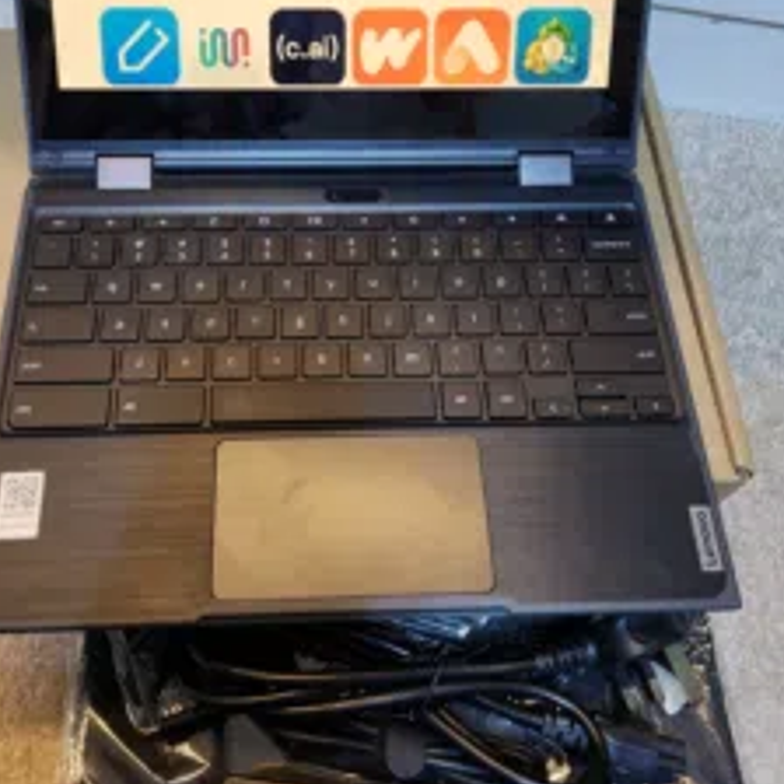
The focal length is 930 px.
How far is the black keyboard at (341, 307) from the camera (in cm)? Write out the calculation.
Edges: (14, 319), (661, 319)
Actual size ≈ 28.3 cm
Size in the image = 661 − 14 = 647 px
Depth = focal length × actual size ÷ size in the image = 930 × 28.3 ÷ 647 = 40.7 cm
